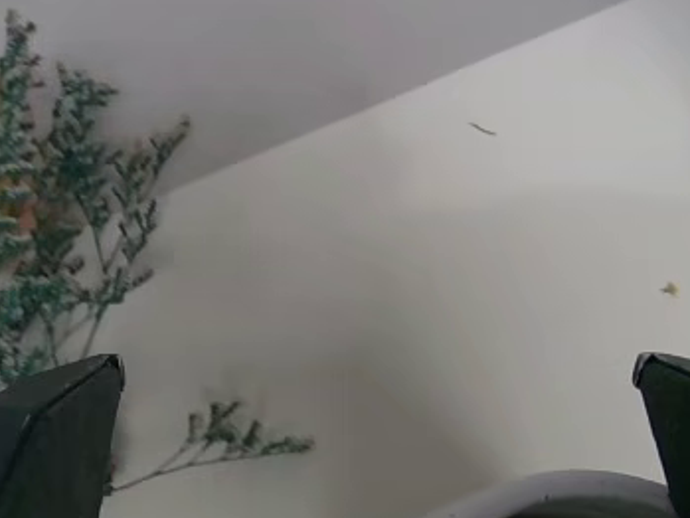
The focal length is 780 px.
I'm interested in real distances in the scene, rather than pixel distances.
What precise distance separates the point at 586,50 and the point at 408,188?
95mm

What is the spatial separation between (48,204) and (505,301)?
5.95 inches

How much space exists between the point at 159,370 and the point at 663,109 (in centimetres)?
20.8

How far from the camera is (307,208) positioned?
0.879 feet

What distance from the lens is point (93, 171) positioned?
25.7cm

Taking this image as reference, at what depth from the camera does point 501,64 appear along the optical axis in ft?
0.996

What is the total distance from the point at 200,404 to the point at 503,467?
9.4 centimetres

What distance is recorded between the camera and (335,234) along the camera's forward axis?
0.871ft

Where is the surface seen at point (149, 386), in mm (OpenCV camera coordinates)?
(-60, 40, 236)

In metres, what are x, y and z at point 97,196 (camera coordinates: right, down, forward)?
(-0.081, -0.020, 0.255)

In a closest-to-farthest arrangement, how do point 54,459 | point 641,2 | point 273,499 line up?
point 54,459 < point 273,499 < point 641,2

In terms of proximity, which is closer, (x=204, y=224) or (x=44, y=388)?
(x=44, y=388)

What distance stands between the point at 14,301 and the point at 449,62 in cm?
17.8

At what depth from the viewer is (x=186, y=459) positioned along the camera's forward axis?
0.229 metres

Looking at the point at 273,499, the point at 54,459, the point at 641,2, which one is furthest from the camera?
the point at 641,2

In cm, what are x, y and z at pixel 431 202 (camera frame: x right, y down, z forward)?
(3.0, -1.9, 27.5)

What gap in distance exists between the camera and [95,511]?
8.7cm

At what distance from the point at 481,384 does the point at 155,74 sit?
15.5 cm

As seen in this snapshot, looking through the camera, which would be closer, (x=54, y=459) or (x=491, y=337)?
(x=54, y=459)

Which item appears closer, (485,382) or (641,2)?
(485,382)

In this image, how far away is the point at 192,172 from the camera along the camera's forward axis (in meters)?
0.266

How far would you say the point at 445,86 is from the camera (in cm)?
29.6

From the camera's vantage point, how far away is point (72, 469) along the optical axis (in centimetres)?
8.0
